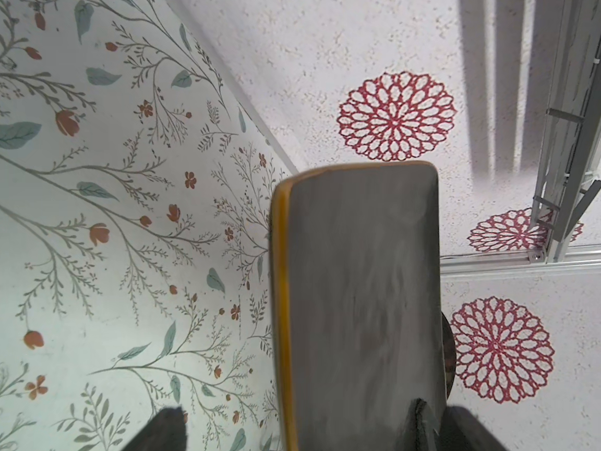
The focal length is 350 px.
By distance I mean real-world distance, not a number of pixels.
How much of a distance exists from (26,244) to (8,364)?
65 mm

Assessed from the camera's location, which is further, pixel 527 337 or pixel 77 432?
pixel 527 337

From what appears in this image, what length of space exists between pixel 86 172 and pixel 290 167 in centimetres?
33.0

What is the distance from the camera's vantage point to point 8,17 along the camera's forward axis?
0.226 meters

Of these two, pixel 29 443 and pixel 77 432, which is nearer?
pixel 29 443

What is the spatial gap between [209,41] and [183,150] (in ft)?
0.503

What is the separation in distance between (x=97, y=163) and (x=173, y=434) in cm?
23.6

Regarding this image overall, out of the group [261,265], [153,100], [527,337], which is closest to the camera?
[153,100]

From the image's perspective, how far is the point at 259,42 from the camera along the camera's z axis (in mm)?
437

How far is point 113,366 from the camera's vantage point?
0.260 m

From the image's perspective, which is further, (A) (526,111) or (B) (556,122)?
(A) (526,111)

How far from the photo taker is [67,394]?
9.08 inches

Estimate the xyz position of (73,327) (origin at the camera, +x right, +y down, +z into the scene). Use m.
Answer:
(-0.150, 0.063, 0.239)

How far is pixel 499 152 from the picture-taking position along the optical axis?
21.32 inches

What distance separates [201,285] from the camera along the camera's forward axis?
35.0cm

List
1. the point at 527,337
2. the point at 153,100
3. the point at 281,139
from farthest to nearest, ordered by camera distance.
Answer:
the point at 527,337 > the point at 281,139 > the point at 153,100

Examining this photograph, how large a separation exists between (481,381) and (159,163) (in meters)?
0.752

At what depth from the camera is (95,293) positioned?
0.255 meters

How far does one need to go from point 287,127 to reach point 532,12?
0.335 m

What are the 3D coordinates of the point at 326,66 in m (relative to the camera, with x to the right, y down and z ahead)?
(0.034, -0.193, 0.455)

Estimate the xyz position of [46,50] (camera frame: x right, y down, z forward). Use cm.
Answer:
(-17.0, -11.1, 24.4)

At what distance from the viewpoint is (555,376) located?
2.221 feet

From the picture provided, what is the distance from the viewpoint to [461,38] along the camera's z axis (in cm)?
40.1
